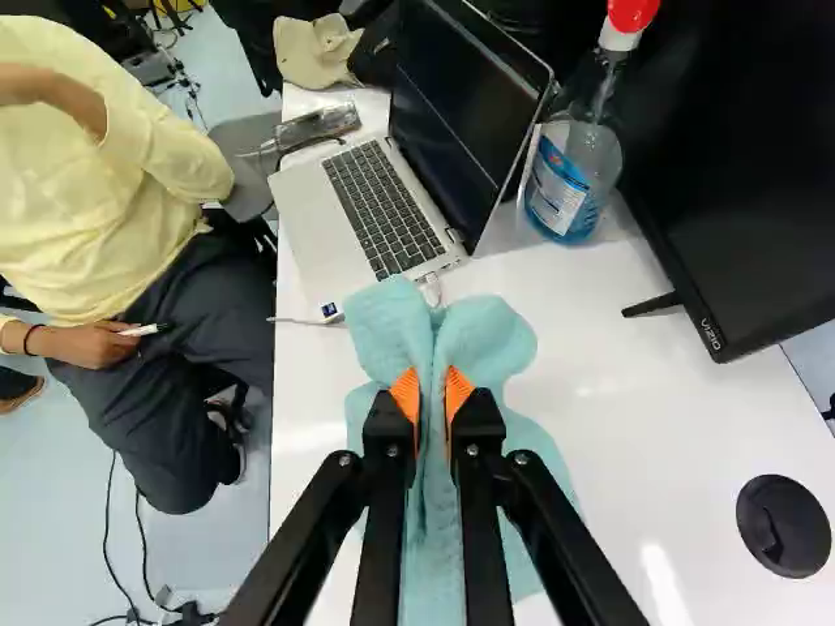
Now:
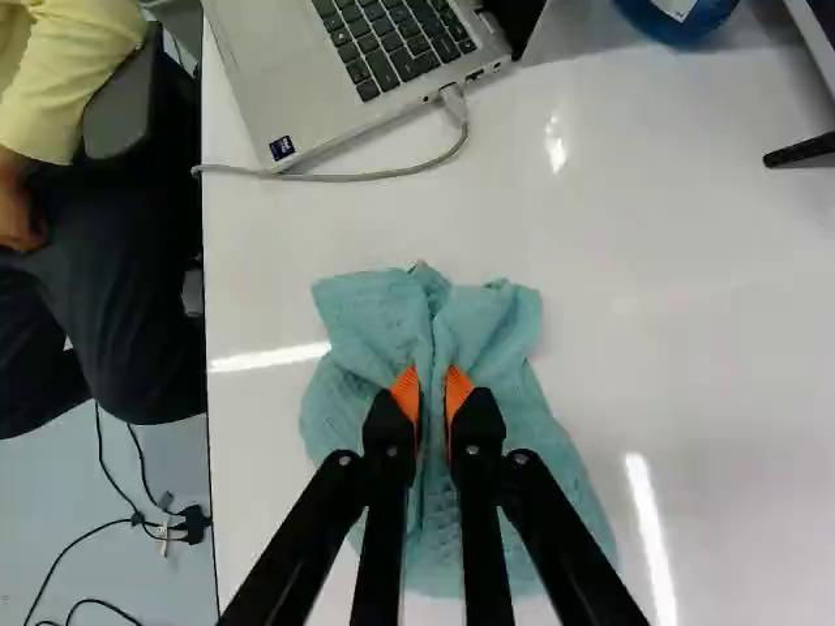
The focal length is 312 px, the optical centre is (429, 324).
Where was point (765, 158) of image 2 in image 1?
[623, 311]
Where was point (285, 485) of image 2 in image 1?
hidden
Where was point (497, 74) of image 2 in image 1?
[458, 265]
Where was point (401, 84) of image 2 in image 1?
[401, 272]
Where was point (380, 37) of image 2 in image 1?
[389, 243]
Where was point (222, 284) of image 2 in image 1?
[286, 396]
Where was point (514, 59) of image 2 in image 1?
[468, 255]
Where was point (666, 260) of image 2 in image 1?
[565, 377]
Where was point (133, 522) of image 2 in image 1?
[128, 619]
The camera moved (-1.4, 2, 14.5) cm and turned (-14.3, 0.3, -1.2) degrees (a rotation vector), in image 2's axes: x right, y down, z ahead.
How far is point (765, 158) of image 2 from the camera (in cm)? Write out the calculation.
Match in image 1: (623, 311)
Lens distortion: too large to triangulate
Depth ~ 22.6 cm
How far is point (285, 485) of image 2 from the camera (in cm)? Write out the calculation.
Match in image 1: hidden, so can't triangulate
Depth ~ 21.8 cm
